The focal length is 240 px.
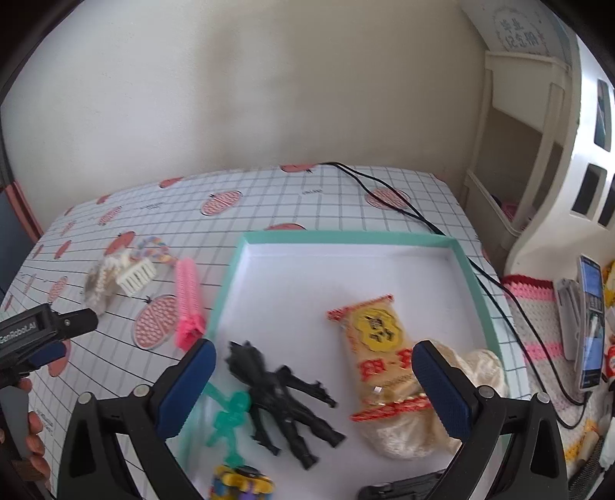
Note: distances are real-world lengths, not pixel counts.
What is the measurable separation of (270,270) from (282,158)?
32.8 centimetres

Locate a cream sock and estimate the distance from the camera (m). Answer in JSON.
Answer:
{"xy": [408, 435], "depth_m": 0.112}

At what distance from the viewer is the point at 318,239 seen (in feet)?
0.79

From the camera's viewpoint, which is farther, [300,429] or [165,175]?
[165,175]

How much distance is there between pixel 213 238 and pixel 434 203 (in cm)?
32.5

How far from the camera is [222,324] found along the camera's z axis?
0.625 ft

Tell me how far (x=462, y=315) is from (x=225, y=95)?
1.765ft

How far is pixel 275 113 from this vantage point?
391mm

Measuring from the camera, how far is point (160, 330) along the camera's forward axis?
20.2cm

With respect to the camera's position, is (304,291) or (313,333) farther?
(304,291)

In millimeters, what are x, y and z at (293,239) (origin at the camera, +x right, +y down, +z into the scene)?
(-19, -33, 243)

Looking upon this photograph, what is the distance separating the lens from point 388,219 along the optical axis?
0.963 ft

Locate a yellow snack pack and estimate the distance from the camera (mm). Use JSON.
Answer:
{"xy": [381, 346], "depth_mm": 142}

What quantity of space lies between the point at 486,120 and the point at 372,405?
1.660ft

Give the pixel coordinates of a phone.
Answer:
(592,319)

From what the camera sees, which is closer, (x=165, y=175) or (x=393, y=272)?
(x=393, y=272)

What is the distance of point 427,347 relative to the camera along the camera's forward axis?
0.09 metres

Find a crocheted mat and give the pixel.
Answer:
(538, 331)

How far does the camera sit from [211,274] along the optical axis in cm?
24.9

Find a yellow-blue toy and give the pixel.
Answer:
(242, 481)

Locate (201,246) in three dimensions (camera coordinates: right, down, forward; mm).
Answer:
(-141, -32, 281)

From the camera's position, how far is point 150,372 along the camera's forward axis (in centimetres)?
17.1

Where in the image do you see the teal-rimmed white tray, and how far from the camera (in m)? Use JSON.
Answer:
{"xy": [227, 285], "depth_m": 0.203}
